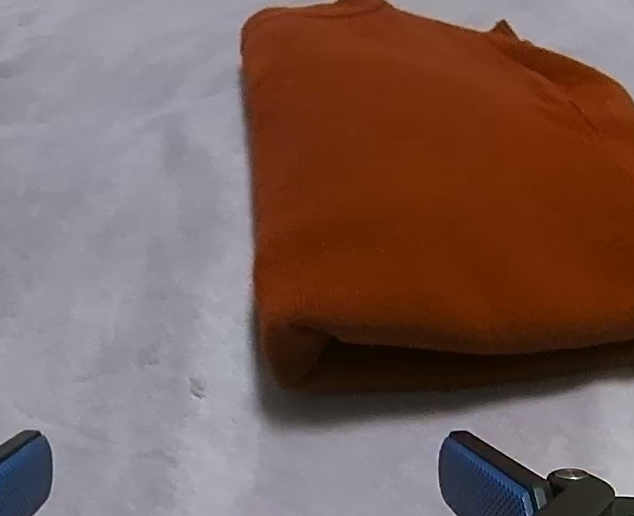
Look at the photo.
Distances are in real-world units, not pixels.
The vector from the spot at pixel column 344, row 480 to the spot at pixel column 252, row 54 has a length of 0.247 m.
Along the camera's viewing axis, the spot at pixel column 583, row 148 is 0.297 m out.
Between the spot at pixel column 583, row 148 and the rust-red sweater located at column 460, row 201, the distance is 0.084 m.
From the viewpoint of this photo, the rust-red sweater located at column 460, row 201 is 0.270 m away.
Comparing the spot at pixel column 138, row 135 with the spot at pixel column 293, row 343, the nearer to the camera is the spot at pixel column 293, row 343.
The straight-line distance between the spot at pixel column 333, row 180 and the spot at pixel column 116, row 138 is 0.169 m.
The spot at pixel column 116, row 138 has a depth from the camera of 0.373 m.
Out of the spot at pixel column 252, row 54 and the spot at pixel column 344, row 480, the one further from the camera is the spot at pixel column 252, row 54.
